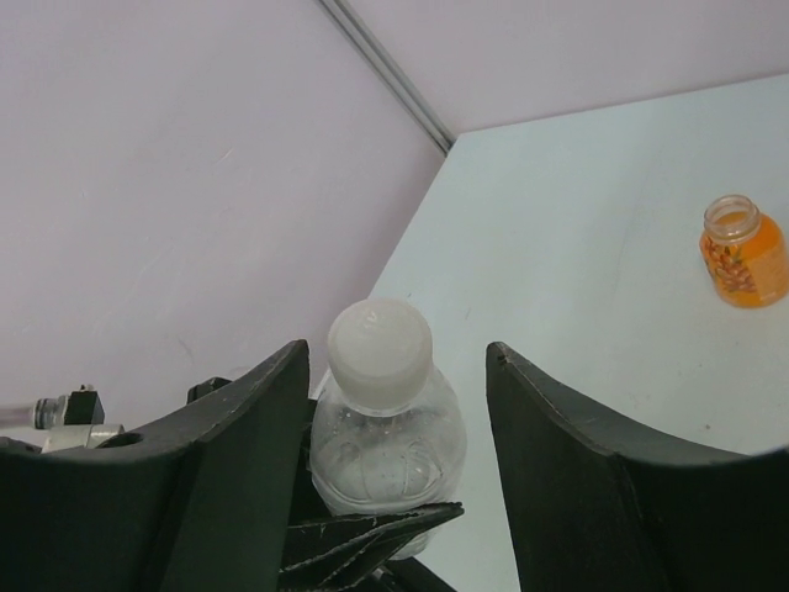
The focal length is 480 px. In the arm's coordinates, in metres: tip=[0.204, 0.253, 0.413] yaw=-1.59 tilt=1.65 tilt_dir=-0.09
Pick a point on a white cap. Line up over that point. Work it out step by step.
White cap: at (379, 338)
Going straight down, the gripper lands at: (396, 353)
Error right in the picture ~ -0.002 m
Error up in the picture ~ 0.004 m
Picture right, in the arm's axes = (cos(yaw), sin(yaw)) = (cos(-1.59), sin(-1.59)) = (-0.019, -1.000)
Picture up, in the arm's axes = (-sin(yaw), cos(yaw)) = (1.000, -0.019)
Move = error right * picture right + error up * picture up = -0.002 * (-0.019, -1.000) + 0.004 * (1.000, -0.019) = (0.004, 0.002) m
Target = tip + move = (0.204, 0.253) + (0.004, 0.002) = (0.208, 0.255) m
Distance to move = sqrt(0.004**2 + 0.002**2) = 0.004 m
Lined up before the move (within 0.02 m)? 0.004 < 0.02, so yes
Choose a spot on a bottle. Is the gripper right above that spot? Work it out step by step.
Bottle: at (744, 249)
Going straight down, the gripper lands at: (396, 353)
Error right in the picture ~ 0.138 m
Error up in the picture ~ 0.226 m
Picture right, in the arm's axes = (cos(yaw), sin(yaw)) = (cos(-1.59), sin(-1.59)) = (-0.019, -1.000)
Picture up, in the arm's axes = (-sin(yaw), cos(yaw)) = (1.000, -0.019)
Move = error right * picture right + error up * picture up = 0.138 * (-0.019, -1.000) + 0.226 * (1.000, -0.019) = (0.223, -0.142) m
Target = tip + move = (0.204, 0.253) + (0.223, -0.142) = (0.427, 0.111) m
Distance to move = sqrt(0.223**2 + (-0.142)**2) = 0.264 m
Lined up (within 0.02 m)? 0.264 >= 0.02, so no
